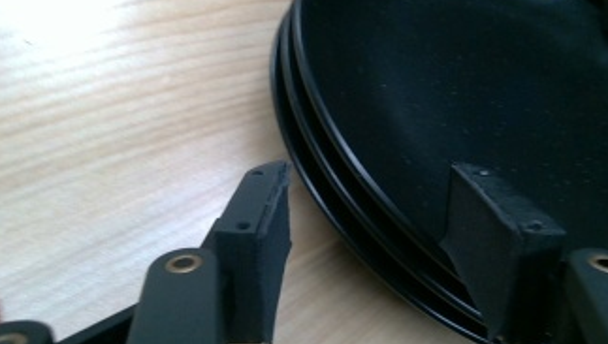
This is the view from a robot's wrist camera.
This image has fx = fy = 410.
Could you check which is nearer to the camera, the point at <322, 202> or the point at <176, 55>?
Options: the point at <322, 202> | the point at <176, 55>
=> the point at <322, 202>
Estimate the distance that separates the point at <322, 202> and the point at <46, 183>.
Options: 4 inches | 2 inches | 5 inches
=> 4 inches
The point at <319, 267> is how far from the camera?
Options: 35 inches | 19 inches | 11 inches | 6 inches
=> 6 inches
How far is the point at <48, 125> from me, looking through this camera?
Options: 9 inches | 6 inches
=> 6 inches
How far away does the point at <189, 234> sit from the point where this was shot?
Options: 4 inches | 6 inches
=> 6 inches
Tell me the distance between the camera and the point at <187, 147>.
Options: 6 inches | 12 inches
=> 6 inches
